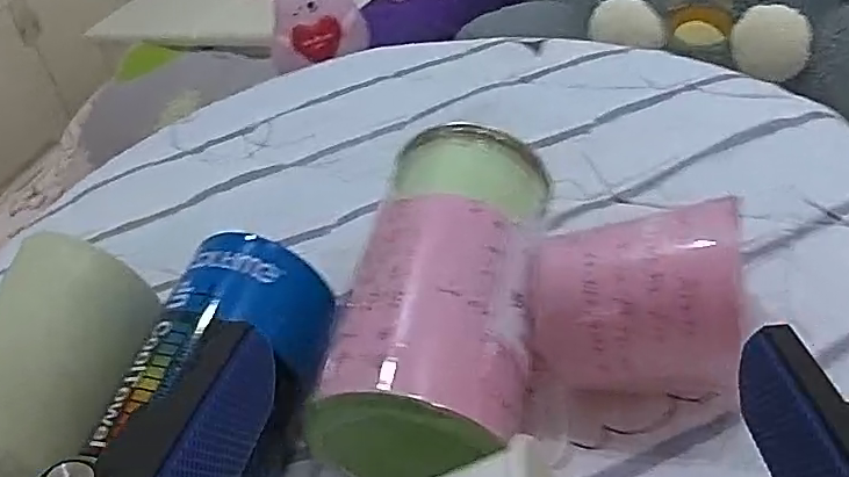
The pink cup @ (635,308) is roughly 65 millimeters across.
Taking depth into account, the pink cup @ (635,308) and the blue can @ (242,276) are 136 millimeters apart.
